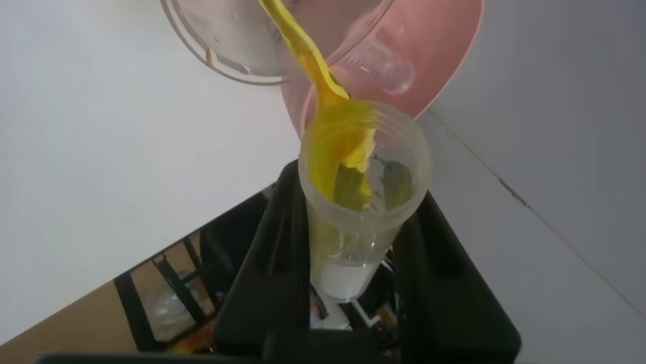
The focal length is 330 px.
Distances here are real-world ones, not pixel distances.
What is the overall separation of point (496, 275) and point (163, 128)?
478mm

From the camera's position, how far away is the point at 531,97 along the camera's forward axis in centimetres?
29.4

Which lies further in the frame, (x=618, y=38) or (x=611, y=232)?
(x=611, y=232)

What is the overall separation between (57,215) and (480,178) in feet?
1.418

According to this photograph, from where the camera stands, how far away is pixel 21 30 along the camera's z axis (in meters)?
0.145

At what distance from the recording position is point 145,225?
30.7cm

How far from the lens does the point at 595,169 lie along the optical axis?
0.912ft

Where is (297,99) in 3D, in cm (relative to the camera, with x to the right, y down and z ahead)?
(-1.4, -5.0, 19.3)

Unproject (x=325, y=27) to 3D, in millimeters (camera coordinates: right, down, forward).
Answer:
(3, -83, 172)

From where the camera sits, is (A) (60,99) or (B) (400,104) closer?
(A) (60,99)

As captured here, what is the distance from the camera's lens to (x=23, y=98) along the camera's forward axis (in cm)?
16.5

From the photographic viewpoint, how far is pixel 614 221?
29.0cm

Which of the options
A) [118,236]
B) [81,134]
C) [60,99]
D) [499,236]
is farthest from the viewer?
[499,236]

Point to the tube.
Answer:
(359, 192)

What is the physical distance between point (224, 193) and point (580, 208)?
353 mm

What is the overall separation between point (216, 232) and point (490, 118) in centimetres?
76.0

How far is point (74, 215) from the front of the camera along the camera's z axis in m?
0.245

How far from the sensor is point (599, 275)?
13.08 inches
